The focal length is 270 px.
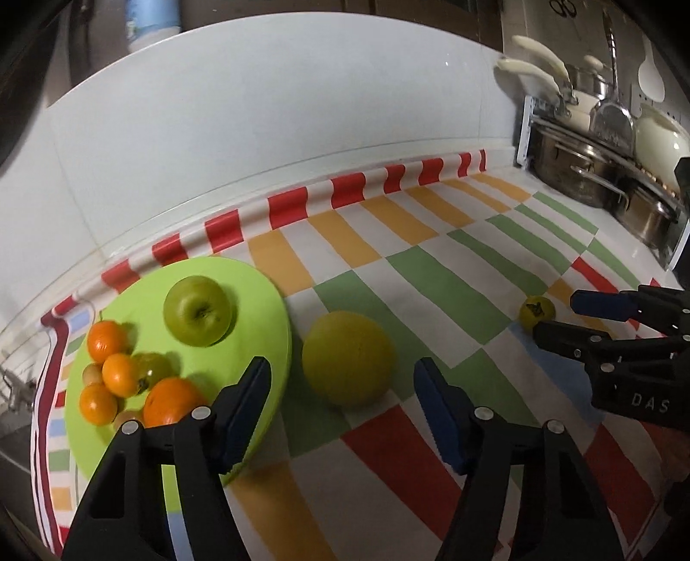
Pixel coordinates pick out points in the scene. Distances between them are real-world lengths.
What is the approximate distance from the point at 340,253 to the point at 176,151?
19.9cm

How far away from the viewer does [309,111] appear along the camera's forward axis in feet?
0.784

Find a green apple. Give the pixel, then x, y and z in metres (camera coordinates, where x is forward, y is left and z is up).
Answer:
(198,310), at (0.150, 0.091, -0.011)

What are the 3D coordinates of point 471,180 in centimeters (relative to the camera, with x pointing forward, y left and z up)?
(35.8, -20.5, 17.9)

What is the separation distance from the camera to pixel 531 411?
12.0cm

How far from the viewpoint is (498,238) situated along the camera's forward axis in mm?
245

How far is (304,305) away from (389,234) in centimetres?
11.8

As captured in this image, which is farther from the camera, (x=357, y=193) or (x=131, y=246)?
(x=357, y=193)

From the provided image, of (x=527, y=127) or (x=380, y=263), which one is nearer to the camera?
(x=380, y=263)

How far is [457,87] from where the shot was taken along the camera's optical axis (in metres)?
0.286

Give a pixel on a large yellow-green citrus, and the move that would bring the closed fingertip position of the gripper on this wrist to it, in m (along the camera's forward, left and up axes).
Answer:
(349, 358), offset (-0.014, -0.003, 0.005)

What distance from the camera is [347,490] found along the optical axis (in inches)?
4.18

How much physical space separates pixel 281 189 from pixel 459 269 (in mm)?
200

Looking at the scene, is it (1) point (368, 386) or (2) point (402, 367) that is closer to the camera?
(1) point (368, 386)

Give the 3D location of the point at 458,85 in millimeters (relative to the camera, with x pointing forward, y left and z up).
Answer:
(283, -178, 318)

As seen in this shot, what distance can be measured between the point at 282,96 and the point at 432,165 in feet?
0.724

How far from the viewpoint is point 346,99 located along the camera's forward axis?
0.246 meters

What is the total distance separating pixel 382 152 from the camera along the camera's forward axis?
12.15 inches

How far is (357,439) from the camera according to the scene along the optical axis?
0.126m

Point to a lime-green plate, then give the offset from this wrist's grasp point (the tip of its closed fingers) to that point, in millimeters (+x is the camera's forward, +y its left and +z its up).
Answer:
(129, 302), offset (67, 208, 26)
